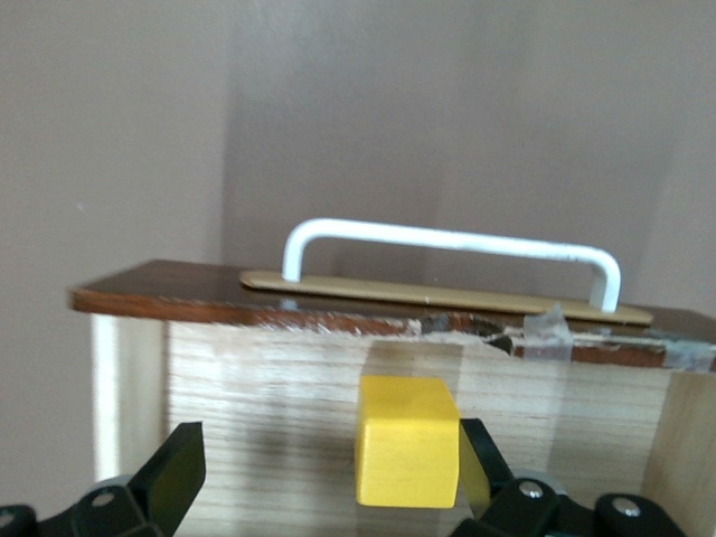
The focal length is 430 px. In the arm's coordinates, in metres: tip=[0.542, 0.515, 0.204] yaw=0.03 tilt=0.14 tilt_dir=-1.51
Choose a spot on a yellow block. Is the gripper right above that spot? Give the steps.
Yellow block: at (408, 418)
Where the gripper would land: (339, 337)
Offset right in the picture: about 0.033 m
Offset up in the picture: about -0.020 m
Picture right, in the arm's axes = (cos(yaw), sin(yaw)) = (cos(0.03), sin(0.03)) = (1.000, 0.030)
Picture up, in the arm's axes = (-sin(yaw), cos(yaw)) = (-0.030, 1.000)
Move = offset right * picture right + offset up * picture up = 0.033 * (1.000, 0.030) + (-0.020) * (-0.030, 1.000) = (0.034, -0.019) m
Goal = tip + move = (0.542, 0.515) + (0.034, -0.019) = (0.576, 0.496) m
Length of the move = sqrt(0.034^2 + (-0.019)^2) = 0.039 m
Lined up (within 0.02 m)? 0.039 >= 0.02, so no
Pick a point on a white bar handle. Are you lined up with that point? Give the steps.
White bar handle: at (319, 228)
Where the gripper would land: (339, 337)
Offset right in the picture: about -0.007 m
Offset up in the picture: about 0.066 m
Picture right, in the arm's axes = (cos(yaw), sin(yaw)) = (cos(0.03), sin(0.03)) = (1.000, 0.030)
Picture up, in the arm's axes = (-sin(yaw), cos(yaw)) = (-0.030, 1.000)
Move = offset right * picture right + offset up * picture up = -0.007 * (1.000, 0.030) + 0.066 * (-0.030, 1.000) = (-0.009, 0.066) m
Goal = tip + move = (0.542, 0.515) + (-0.009, 0.066) = (0.533, 0.581) m
Length of the move = sqrt((-0.009)^2 + 0.066^2) = 0.067 m
Lined up (within 0.02 m)? 0.067 >= 0.02, so no
